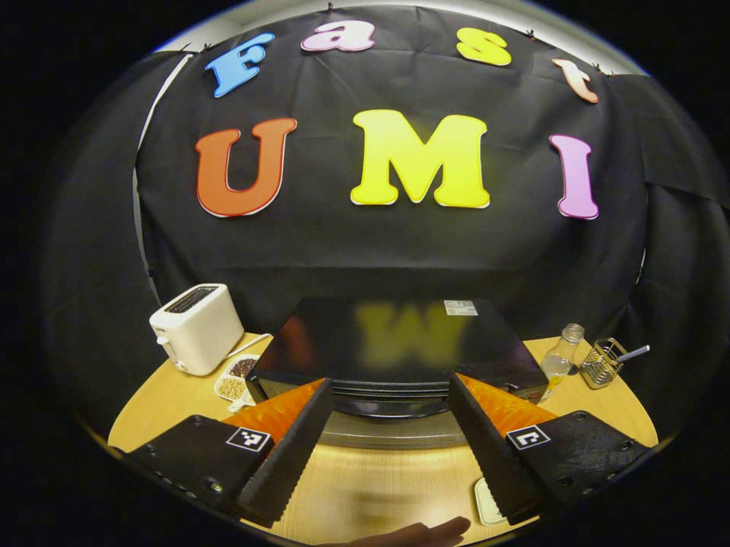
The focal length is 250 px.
Where along the depth axis is the black electric oven located at column 395, row 342, counting from the camera? No need to be exact. Tell me briefly. -> Roughly 267 mm.
Using depth, how far is point column 303, row 241 from the white toaster located at column 196, row 328? No need to be exact. Tell me briefly. -> About 327 mm.
Need depth of the white toaster located at column 196, row 328 from the camera. No need to be exact. Tell me briefly. -> Roughly 385 mm from the viewpoint.
How far does point column 422, row 109 lie from the point of view of this shot? No need to be exact. Tell me briefly. -> That's 455 mm.
Say the depth of point column 303, row 241. No need to be exact. Tell me briefly. -> I'd estimate 554 mm.
From the camera, how far is point column 369, row 203? No need to be exact. Tell me briefly. -> Approximately 524 mm.
Please report the distance between the lens and point column 533, row 135. No need to be exact. Tell me briefly. -> 414 mm or so.
Is point column 397, row 353 nearer the camera than point column 484, row 115, or is it the reverse? Tell me briefly. -> Point column 397, row 353 is nearer the lens.
